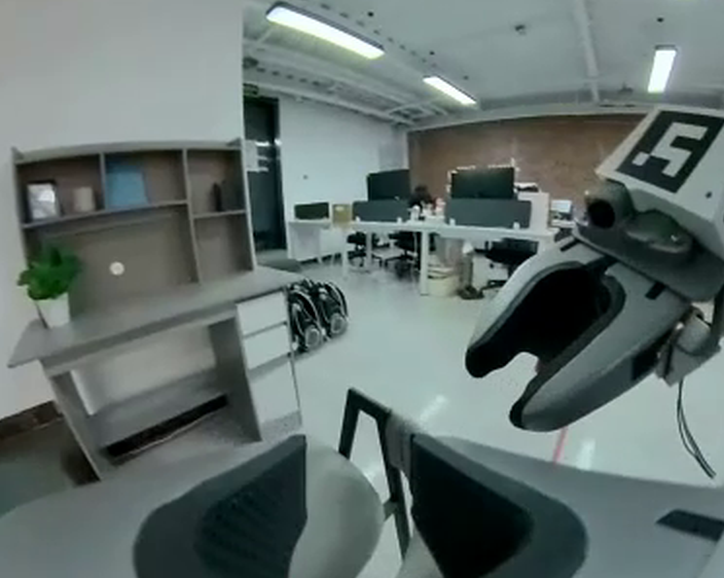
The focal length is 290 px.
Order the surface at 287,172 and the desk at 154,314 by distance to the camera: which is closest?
The desk at 154,314
